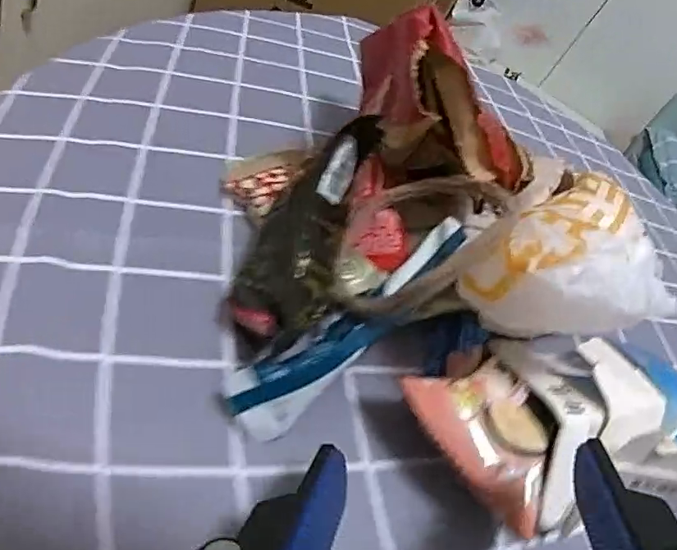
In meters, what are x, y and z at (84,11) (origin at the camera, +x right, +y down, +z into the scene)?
(-0.452, -0.440, 0.688)

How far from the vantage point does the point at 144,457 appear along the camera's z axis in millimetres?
118

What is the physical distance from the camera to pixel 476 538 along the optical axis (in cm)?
12.9

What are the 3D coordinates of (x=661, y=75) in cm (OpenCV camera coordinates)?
(98.7, -68.1, 128.8)

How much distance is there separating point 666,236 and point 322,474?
13.60 inches

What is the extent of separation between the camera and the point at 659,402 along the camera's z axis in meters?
0.143

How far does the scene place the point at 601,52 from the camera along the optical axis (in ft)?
4.374

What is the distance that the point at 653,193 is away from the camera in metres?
0.380

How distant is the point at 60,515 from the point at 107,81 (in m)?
0.193

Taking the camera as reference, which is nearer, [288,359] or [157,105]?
[288,359]

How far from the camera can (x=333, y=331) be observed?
0.131 meters

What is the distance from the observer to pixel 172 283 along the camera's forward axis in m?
0.156

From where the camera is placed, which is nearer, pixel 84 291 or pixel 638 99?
pixel 84 291

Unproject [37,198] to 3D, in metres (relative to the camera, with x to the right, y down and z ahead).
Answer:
(-0.112, -0.030, 0.159)

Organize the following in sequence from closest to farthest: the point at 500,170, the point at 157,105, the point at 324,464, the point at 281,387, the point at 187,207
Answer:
the point at 324,464
the point at 281,387
the point at 500,170
the point at 187,207
the point at 157,105

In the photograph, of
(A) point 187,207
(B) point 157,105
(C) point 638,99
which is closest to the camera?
(A) point 187,207

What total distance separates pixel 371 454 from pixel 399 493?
14mm

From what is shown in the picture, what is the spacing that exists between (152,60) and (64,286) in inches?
5.93

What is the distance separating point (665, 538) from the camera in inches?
2.53

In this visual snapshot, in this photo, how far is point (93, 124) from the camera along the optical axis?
193 millimetres

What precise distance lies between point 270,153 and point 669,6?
1.573 metres

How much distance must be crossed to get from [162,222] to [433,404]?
0.111 metres
